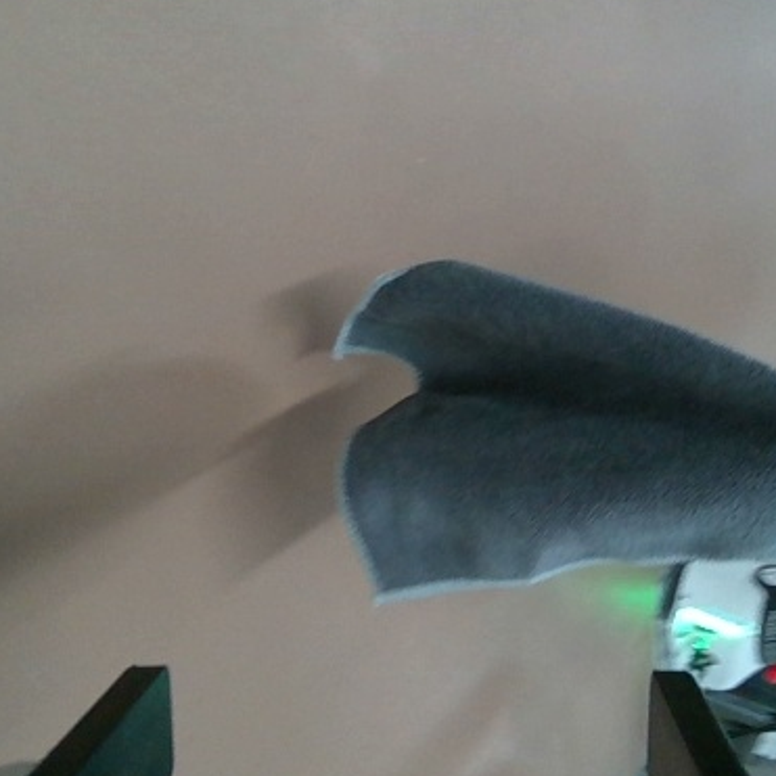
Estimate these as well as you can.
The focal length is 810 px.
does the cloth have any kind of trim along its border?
yes, there's a thin, lighter bluish-grey trim along its edge.
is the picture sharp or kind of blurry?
kind of soft and blurry
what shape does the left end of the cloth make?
it splits into two rounded flaps with a notch between them.
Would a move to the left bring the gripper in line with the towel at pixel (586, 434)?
no
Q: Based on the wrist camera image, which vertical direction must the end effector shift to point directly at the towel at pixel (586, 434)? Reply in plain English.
Move up in the image.
